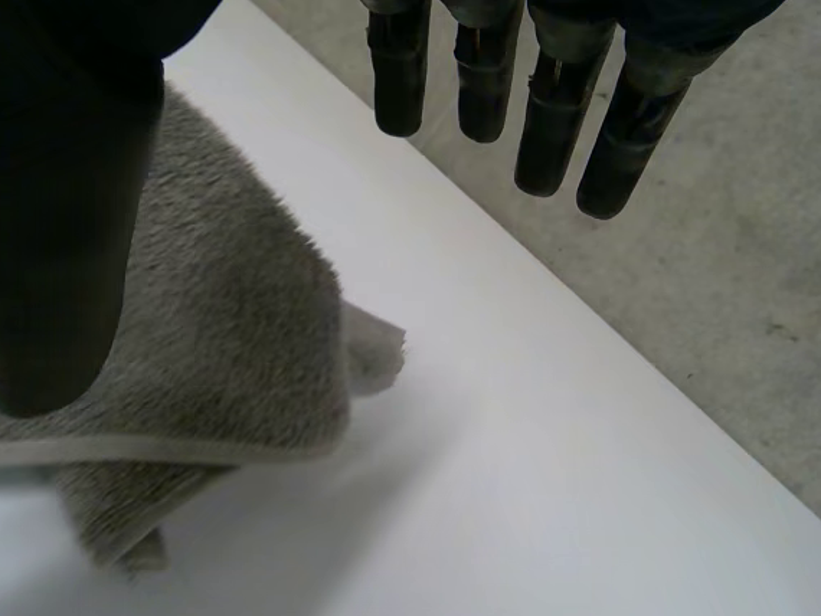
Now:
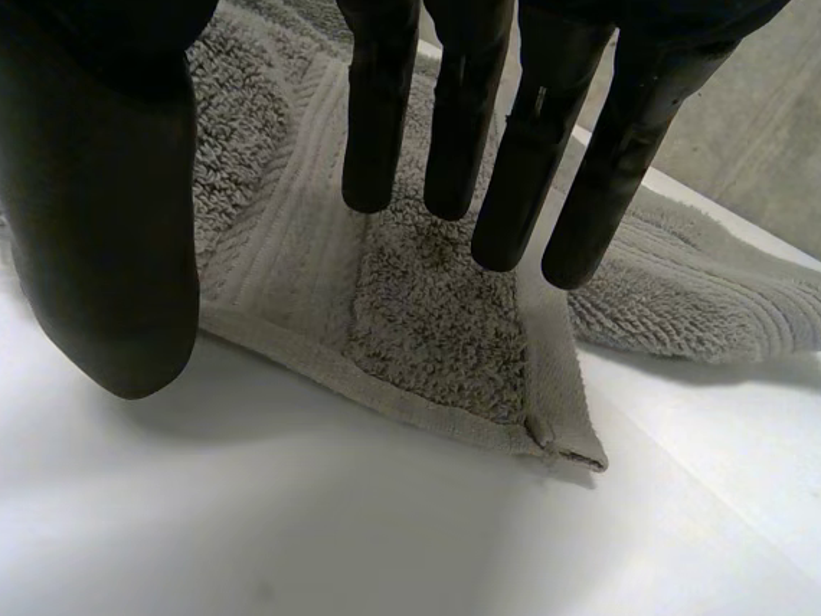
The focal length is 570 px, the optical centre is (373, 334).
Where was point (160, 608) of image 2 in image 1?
out of view
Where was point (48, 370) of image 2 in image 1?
out of view
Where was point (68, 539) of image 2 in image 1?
out of view
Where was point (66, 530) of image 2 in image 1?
out of view
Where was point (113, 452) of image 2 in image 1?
out of view
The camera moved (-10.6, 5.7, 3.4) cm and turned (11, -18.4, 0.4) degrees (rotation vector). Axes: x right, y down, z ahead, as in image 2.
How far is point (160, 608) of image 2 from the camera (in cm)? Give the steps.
Match in image 1: out of view, so can't triangulate
Estimated depth ≈ 8.3 cm
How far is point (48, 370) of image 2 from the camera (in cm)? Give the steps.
Match in image 1: out of view, so can't triangulate
Estimated depth ≈ 10.7 cm
